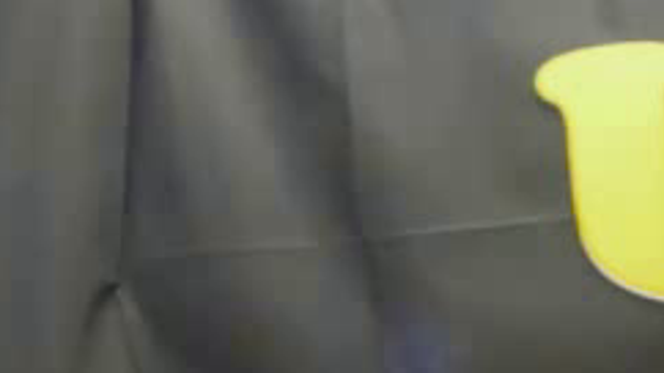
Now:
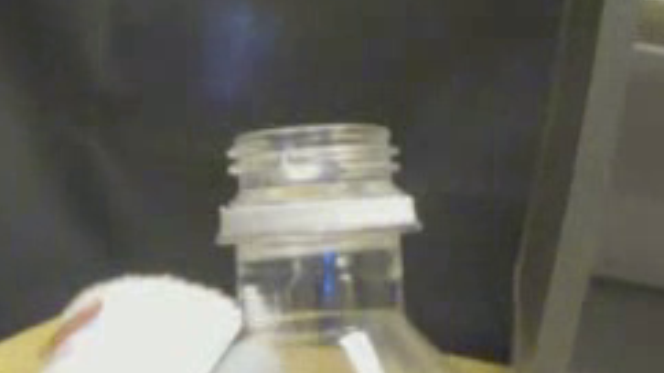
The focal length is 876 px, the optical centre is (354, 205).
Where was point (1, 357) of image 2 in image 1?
out of view
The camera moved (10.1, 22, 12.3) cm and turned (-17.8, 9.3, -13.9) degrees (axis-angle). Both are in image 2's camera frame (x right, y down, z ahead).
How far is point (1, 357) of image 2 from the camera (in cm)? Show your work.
In image 1: out of view, so can't triangulate
Depth by eye ≈ 70.3 cm
